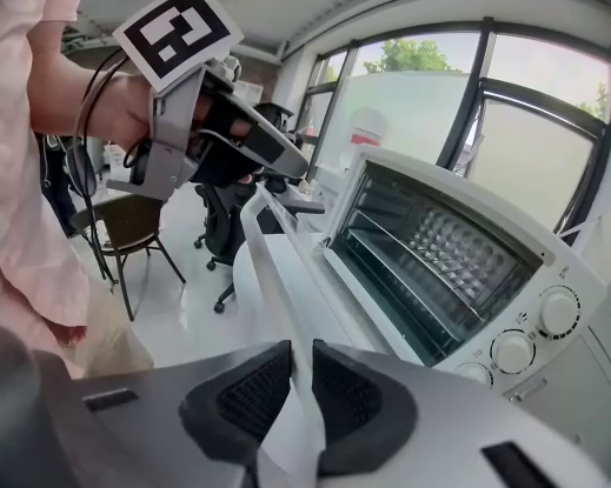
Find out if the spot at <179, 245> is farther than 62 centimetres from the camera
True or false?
true
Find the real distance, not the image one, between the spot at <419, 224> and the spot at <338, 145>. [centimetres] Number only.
189.3
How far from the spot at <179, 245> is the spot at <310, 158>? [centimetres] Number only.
209.3
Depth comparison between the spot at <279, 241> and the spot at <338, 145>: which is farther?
spot at <338, 145>
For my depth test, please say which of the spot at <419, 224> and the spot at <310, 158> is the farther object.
spot at <310, 158>
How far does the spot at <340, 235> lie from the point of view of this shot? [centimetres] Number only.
40.5
